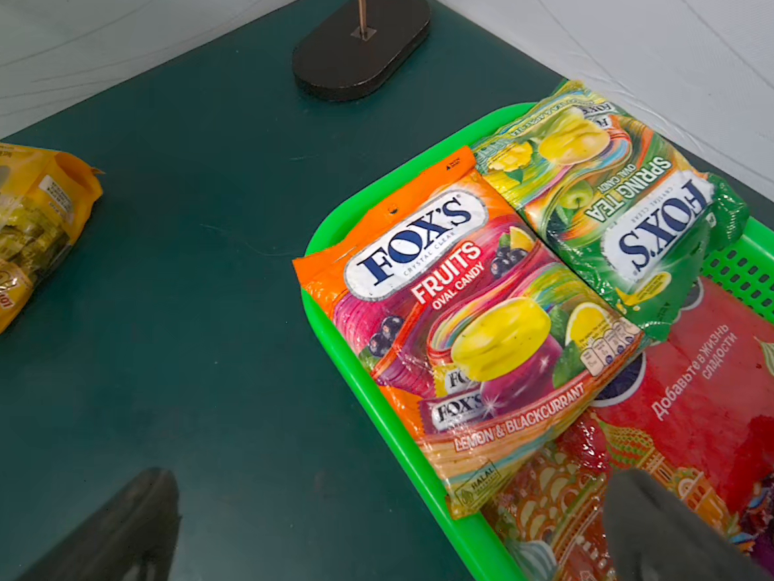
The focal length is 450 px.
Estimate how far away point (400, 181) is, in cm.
32.5
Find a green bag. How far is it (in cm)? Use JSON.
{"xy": [596, 181], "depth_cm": 28.7}
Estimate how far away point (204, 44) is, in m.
0.62
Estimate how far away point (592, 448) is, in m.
0.24
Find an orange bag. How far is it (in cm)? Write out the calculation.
Pixel: (490, 344)
Endpoints: (389, 196), (554, 435)
Apparent size = √((554 − 389)² + (435 − 196)²) = 290 px
Real size ≈ 16.4 cm
Depth = focal length × real size / apparent size = 450 × 16.4 / 290 = 25.4 cm
